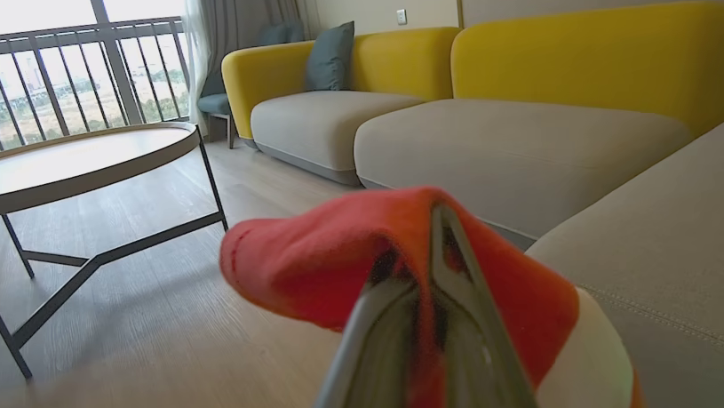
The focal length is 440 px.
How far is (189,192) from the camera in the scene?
2.295m

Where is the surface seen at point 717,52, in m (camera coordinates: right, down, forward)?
(1.035, -0.439, 1.084)

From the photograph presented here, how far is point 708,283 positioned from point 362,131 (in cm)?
138.7

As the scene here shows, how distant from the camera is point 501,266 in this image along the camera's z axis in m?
0.108

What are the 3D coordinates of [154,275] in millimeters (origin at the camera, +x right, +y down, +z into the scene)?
(-670, 227, 1579)

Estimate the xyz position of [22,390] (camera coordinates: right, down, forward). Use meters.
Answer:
(-0.778, 0.429, 1.160)

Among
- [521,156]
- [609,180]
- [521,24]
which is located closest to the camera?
[609,180]

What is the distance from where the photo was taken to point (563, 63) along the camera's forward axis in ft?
4.785

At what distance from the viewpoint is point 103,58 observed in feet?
10.497

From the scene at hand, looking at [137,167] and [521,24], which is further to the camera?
[521,24]

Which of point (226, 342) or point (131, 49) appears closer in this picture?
point (226, 342)

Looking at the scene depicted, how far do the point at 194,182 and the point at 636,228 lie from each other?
89.26 inches

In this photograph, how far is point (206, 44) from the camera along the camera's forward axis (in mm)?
3304

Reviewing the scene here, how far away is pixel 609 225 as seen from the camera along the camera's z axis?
2.006ft

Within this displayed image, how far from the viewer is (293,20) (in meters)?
3.342

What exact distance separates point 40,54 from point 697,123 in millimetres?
3634

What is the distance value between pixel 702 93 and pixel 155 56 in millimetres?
3446

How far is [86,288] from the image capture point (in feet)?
5.176

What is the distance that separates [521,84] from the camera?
1.643 meters

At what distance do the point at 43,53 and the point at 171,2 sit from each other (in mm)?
864

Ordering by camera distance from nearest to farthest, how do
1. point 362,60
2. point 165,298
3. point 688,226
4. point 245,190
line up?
point 688,226, point 165,298, point 245,190, point 362,60

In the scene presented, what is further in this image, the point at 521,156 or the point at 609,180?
the point at 521,156

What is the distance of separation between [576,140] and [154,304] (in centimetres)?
127.9
